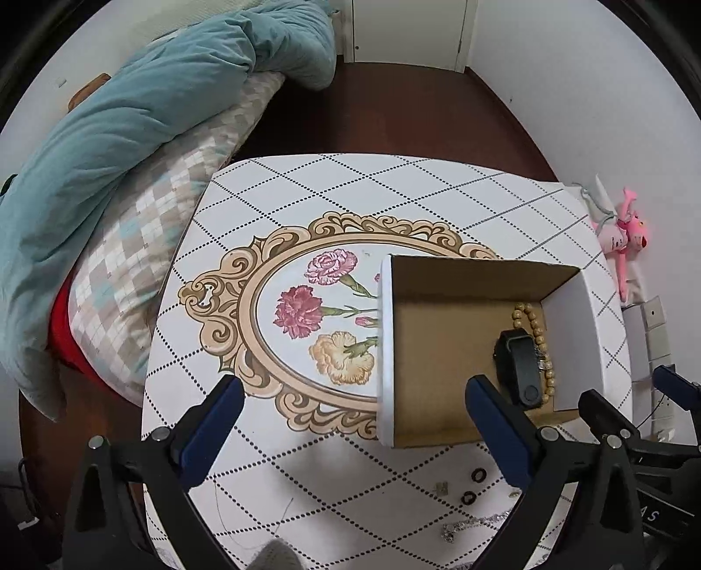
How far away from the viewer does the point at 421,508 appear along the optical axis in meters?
0.167

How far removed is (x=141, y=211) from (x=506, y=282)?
0.426 meters

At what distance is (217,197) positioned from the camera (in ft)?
0.974

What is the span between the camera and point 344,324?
0.759ft

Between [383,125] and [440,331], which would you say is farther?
[383,125]

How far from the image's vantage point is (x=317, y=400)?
0.678 feet

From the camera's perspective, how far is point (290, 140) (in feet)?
3.348

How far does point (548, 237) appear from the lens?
268 mm

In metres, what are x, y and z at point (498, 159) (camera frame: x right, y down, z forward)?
(0.669, -0.637, 0.985)

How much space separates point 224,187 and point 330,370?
10.61 inches

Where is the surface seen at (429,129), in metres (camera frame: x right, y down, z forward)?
(0.360, -0.795, 1.053)

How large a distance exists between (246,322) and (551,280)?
28.1 cm

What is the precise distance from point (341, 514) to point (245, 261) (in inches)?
10.01

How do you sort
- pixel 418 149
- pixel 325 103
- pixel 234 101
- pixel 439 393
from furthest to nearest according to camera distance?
1. pixel 325 103
2. pixel 418 149
3. pixel 234 101
4. pixel 439 393

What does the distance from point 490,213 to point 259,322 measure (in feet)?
0.923

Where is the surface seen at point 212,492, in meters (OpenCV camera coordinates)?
(-0.127, 0.175, 0.170)

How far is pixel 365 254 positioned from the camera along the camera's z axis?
0.847 ft

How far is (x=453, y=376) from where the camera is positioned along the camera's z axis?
21.0cm

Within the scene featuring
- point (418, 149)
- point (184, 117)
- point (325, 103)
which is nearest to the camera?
point (184, 117)

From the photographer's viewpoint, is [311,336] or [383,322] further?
[311,336]

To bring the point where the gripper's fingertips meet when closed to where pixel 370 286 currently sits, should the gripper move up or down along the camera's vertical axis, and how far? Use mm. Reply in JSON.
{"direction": "up", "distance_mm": 45}

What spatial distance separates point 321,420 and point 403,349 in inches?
3.55

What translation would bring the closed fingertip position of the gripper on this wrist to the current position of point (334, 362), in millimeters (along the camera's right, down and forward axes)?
(-15, 19, 88)

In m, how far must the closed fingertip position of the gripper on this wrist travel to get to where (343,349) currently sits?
0.093

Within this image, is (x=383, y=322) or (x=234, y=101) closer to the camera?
(x=383, y=322)

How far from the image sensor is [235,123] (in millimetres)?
391

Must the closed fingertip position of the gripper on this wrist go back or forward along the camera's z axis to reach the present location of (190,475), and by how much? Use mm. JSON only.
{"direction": "back", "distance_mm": 74}
